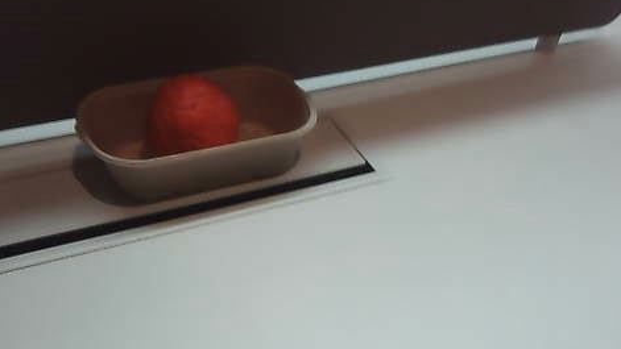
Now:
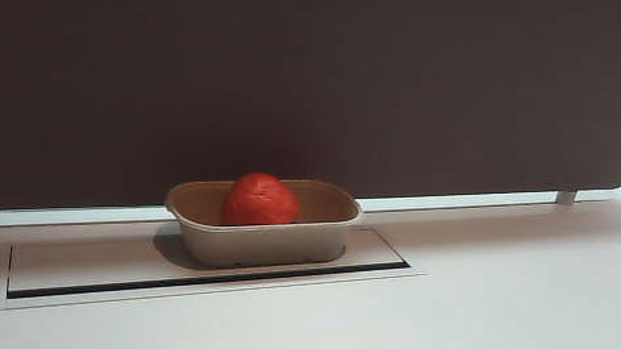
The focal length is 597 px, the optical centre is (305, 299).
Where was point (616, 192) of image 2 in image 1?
[604, 29]
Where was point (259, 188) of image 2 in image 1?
[187, 100]
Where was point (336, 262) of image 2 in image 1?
[291, 174]
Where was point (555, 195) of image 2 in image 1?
[535, 42]
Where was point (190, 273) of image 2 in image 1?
[121, 212]
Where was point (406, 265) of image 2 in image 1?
[371, 168]
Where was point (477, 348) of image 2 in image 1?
[452, 275]
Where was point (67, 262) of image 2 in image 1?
out of view
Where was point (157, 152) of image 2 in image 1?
[55, 58]
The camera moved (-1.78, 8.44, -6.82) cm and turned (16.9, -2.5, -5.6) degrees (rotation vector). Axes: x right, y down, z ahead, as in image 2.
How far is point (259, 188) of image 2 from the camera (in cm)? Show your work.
Same point in image 1: (187, 100)
Lens distortion: small
With the camera's turn undone = (187, 100) rotated by (-16.9, 2.5, 5.6) degrees = (230, 275)
Shift in y = 275 - 188 = 87 px
Pixels from centre = 275 - 299 = -24 px
Depth = (focal length * move down - pixels from centre * move ahead) / shift = (597 * 8.44 - (-24) * (-6.82)) / 87 = (5038.68 - 163.68) / 87 = 4875 / 87 = 56.0 cm
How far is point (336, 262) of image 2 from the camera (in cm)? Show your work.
Same point in image 1: (291, 174)
Lens distortion: small
With the camera's turn undone = (291, 174) rotated by (-16.9, 2.5, 5.6) degrees = (321, 352)
Shift in y = 352 - 262 = 90 px
Pixels from centre = 352 - 299 = 53 px
Depth = (focal length * move down - pixels from centre * move ahead) / shift = (597 * 8.44 - 53 * (-6.82)) / 90 = (5038.68 - (-361.46)) / 90 = 5400.14 / 90 = 60.0 cm
